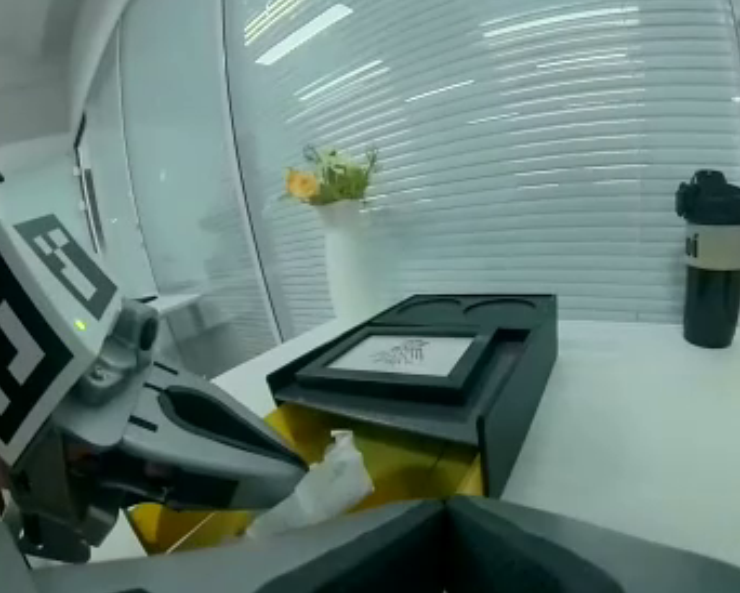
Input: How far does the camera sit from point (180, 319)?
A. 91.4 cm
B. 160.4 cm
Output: B. 160.4 cm
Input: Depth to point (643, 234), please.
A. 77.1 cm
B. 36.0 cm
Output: B. 36.0 cm
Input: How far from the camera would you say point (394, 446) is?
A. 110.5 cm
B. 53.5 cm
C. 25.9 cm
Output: C. 25.9 cm
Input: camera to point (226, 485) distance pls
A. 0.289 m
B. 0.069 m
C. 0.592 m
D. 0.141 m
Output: D. 0.141 m
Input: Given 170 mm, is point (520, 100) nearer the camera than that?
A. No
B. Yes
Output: A. No
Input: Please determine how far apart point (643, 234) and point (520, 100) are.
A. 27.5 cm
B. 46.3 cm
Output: A. 27.5 cm
